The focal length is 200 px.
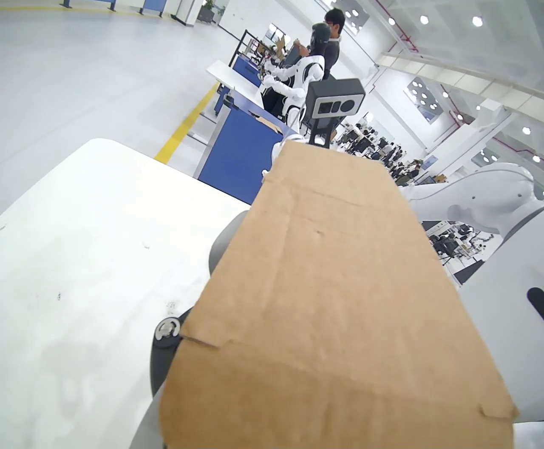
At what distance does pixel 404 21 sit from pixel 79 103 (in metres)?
7.795

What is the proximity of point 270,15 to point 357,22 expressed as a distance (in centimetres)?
245.3

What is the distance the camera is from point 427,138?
5.940 metres

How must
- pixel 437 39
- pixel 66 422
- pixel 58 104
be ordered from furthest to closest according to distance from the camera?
1. pixel 437 39
2. pixel 58 104
3. pixel 66 422

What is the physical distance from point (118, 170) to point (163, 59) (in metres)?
3.788

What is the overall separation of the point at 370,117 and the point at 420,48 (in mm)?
2346

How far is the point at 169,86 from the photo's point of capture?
2.551 m

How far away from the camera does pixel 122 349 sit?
0.293m

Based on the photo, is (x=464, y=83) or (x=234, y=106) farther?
(x=464, y=83)

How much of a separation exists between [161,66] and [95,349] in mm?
3837

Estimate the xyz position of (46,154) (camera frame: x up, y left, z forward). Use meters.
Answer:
(0.451, 1.314, 1.125)

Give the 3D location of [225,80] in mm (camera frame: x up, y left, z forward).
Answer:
(1333, 353, 1772)

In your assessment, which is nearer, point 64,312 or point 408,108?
point 64,312

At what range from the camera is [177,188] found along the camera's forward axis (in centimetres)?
56.6

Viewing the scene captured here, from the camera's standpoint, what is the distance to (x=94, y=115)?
1529 mm

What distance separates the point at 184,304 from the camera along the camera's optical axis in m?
0.387

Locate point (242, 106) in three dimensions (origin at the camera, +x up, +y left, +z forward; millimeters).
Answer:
(625, 115, 1014)

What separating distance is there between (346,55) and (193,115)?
5.897m

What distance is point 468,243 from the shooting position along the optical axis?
4.950m

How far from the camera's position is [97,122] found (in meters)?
1.511

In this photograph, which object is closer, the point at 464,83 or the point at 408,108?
the point at 464,83

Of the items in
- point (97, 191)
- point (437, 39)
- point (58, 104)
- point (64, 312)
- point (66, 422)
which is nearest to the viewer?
point (66, 422)

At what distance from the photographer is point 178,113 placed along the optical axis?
2.259 meters
